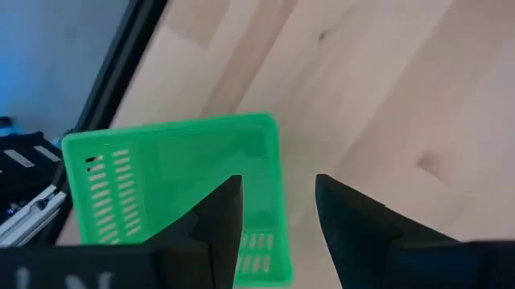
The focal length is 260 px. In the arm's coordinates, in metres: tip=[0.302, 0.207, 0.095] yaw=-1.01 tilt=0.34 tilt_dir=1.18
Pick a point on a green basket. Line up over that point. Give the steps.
Green basket: pixel (146, 169)
Going straight down, the gripper lands at: (294, 157)
Gap right in the picture ≈ -0.128 m
Gap up in the picture ≈ -0.013 m
Picture right, in the arm's axes = (cos(yaw), sin(yaw)) = (cos(-1.01), sin(-1.01)) = (0.532, -0.847)
Picture up, in the arm's axes = (-sin(yaw), cos(yaw)) = (0.847, 0.532)
Move = gap right · picture right + gap up · picture up = -0.128 · (0.532, -0.847) + (-0.013) · (0.847, 0.532) = (-0.079, 0.101) m
New position = tip + move = (0.302, 0.207) + (-0.079, 0.101) = (0.223, 0.308) m
Length of the move = √((-0.079)² + 0.101²) = 0.128 m
Already lined up (within 0.02 m)? 0.128 ≥ 0.02, so no
